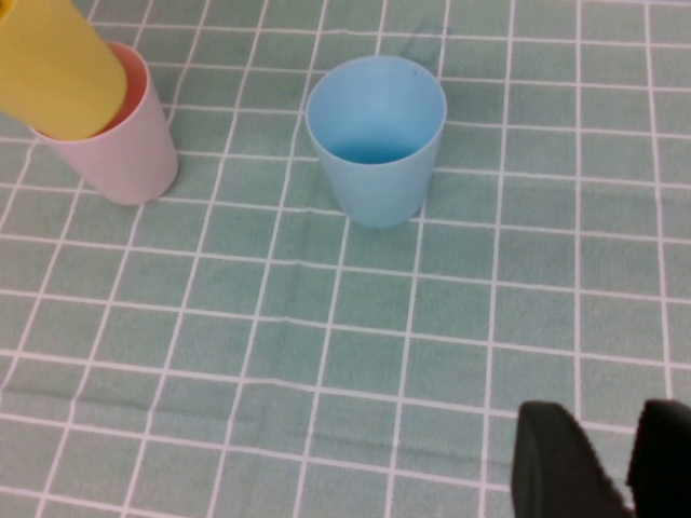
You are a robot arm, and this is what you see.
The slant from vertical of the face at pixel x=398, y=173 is 6 degrees.
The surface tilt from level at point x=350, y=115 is 78 degrees.
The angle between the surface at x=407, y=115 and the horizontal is 77 degrees.
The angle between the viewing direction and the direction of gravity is 27 degrees.
